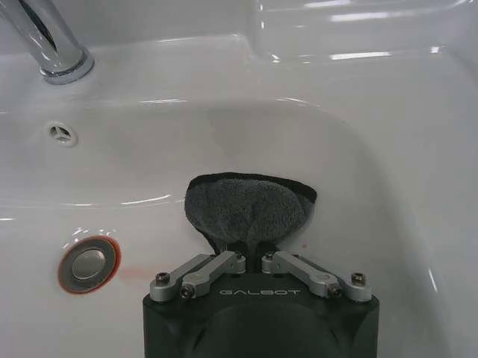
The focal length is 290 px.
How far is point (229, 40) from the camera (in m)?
0.283
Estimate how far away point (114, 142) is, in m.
0.276
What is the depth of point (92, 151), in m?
0.284
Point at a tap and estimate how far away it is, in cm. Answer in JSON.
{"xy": [65, 61], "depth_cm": 26.4}
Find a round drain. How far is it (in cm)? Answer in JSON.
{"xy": [92, 259], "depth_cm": 29.9}
